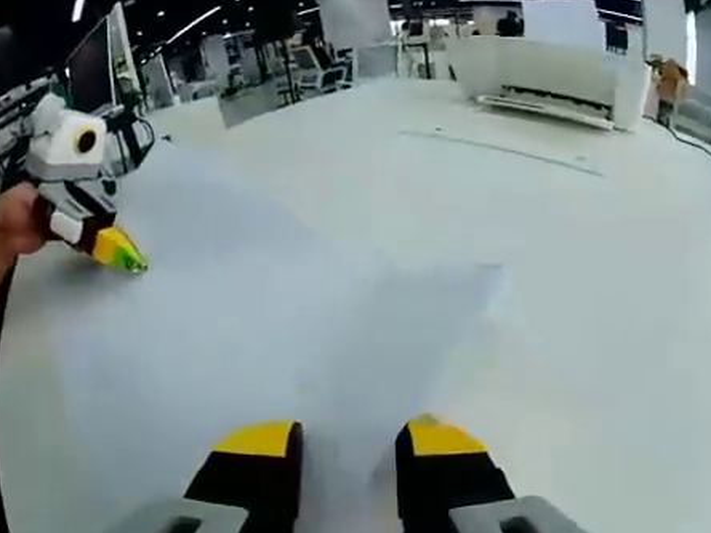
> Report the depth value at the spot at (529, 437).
10.7 cm.
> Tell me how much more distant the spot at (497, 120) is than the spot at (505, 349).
28.5 cm.
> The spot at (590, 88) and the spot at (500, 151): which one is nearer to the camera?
The spot at (500, 151).
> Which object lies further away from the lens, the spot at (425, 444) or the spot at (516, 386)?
The spot at (516, 386).
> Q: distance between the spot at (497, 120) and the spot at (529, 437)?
45.2 cm.
